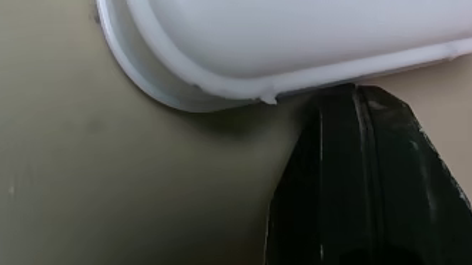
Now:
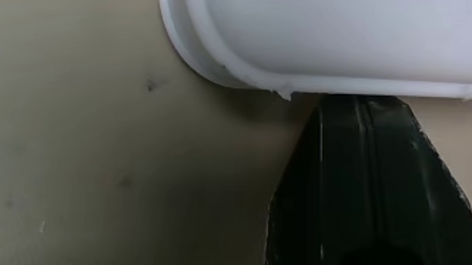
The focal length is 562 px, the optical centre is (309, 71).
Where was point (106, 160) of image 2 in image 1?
[66, 117]
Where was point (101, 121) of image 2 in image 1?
[51, 76]
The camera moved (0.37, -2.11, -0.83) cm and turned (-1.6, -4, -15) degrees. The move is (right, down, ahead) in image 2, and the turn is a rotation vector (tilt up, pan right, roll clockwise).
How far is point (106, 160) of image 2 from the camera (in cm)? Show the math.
Same point in image 1: (66, 117)
Lens distortion: small
With the camera's turn undone = (66, 117) rotated by (1.6, 4, 15) degrees = (109, 43)
Parallax in y = 43 - 160 = -117 px
Pixels from centre = 43 - 71 = -28 px
Depth = (focal length * move down - pixels from centre * move ahead) / parallax = (562 * (-2.11) - (-28) * (-0.83)) / (-117) = (-1185.82 - 23.24) / (-117) = -1209.06 / (-117) = 10.3 cm
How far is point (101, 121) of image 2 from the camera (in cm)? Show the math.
Same point in image 1: (51, 76)
Lens distortion: small
With the camera's turn undone = (51, 76) rotated by (1.6, 4, 15) degrees = (106, 0)
Parallax in y = 0 - 121 = -121 px
Pixels from centre = 0 - 71 = -71 px
Depth = (focal length * move down - pixels from centre * move ahead) / parallax = (562 * (-2.11) - (-71) * (-0.83)) / (-121) = (-1185.82 - 58.93) / (-121) = -1244.75 / (-121) = 10.3 cm
